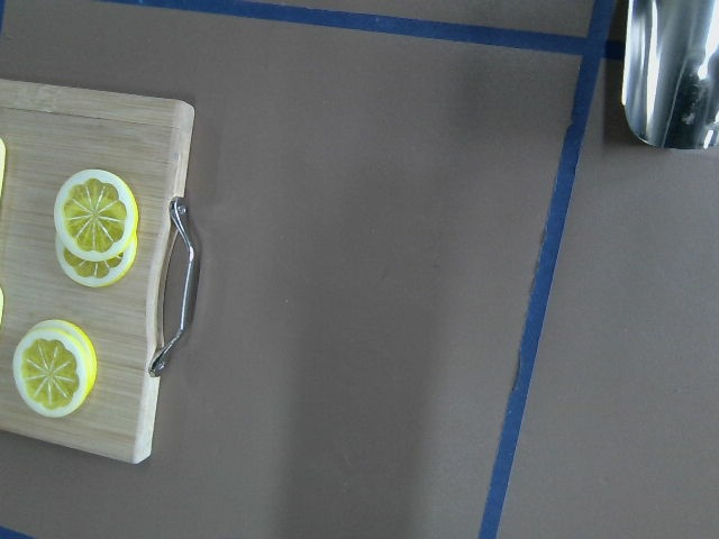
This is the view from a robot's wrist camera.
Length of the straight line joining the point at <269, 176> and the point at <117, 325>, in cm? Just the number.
13.7
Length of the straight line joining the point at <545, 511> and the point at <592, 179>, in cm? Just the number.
19.6
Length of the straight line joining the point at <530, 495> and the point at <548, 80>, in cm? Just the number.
24.3
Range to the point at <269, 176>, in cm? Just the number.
33.1
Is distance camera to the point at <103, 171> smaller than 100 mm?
No.
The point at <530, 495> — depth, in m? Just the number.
0.308
